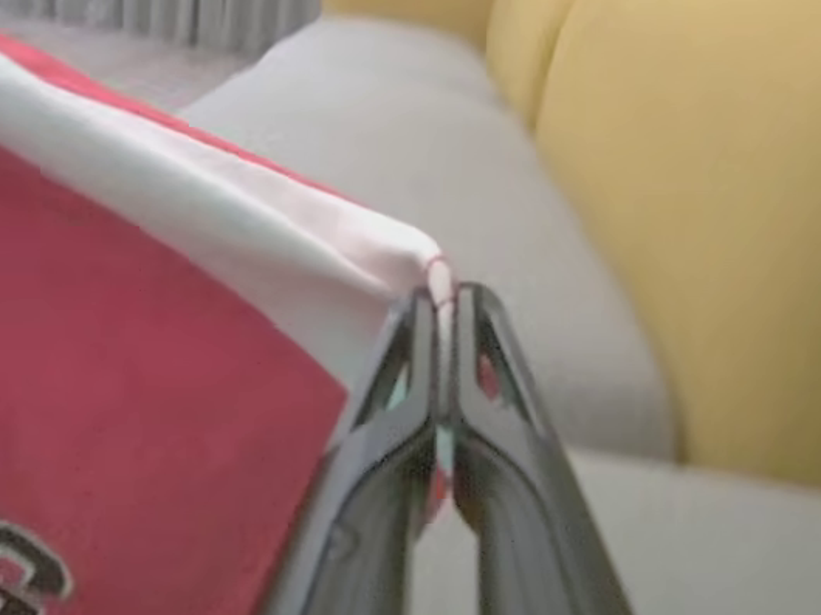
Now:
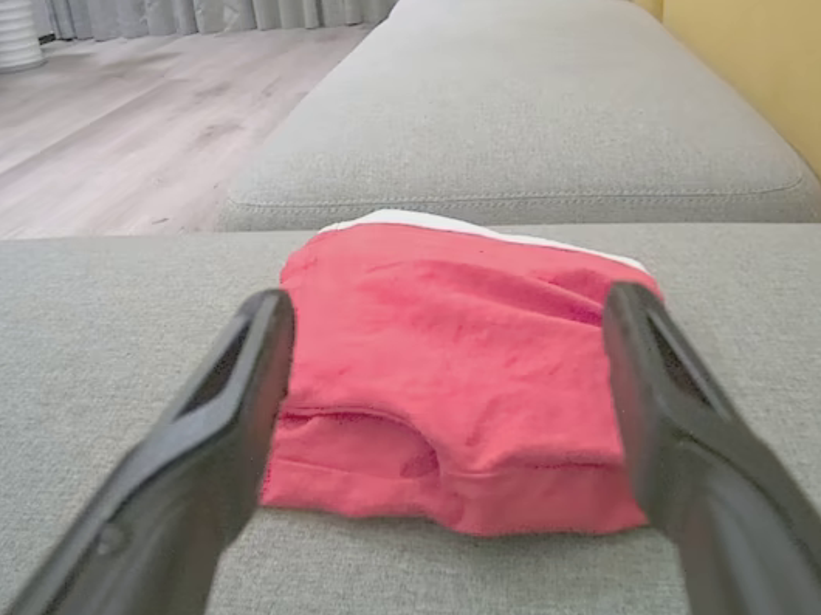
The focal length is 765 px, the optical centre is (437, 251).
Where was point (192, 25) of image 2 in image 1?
[49, 9]
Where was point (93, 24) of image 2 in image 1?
out of view
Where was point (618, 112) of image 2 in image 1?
[474, 258]
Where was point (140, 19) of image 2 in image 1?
out of view
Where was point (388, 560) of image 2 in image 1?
out of view
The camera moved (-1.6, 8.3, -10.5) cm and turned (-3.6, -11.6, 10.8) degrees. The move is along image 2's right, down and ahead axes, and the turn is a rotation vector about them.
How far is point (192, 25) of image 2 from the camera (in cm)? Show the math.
Same point in image 1: (49, 9)
Lens distortion: small
With the camera's turn undone = (49, 9) rotated by (3.6, 11.6, -10.8) degrees = (183, 36)
Shift in y = 36 − 25 = 11 px
Pixels from centre = 36 − 251 = -215 px
Depth = (focal length × move down − pixels from centre × move ahead) ÷ shift = (765 × 8.3 − (-215) × (-10.5)) ÷ 11 = (6349.5 − 2257.5) ÷ 11 = 4092 ÷ 11 = 372.0 cm
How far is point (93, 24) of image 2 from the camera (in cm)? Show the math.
Same point in image 1: out of view, so can't triangulate
Depth ≈ 381.0 cm
